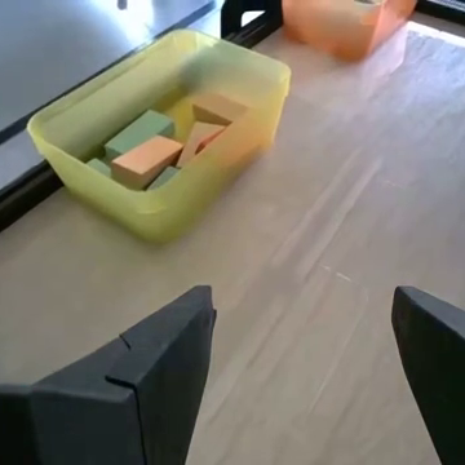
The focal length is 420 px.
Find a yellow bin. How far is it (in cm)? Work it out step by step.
Pixel: (83, 129)
Edges: (113, 66), (231, 180)
Size in the image = sqrt((231 - 113)^2 + (180 - 66)^2) = 164 px
Real size: about 13.6 cm
Depth = focal length * real size / size in the image = 420 * 13.6 / 164 = 34.8 cm
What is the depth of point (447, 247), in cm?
32.6
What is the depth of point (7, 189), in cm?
32.7
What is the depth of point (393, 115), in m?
0.427
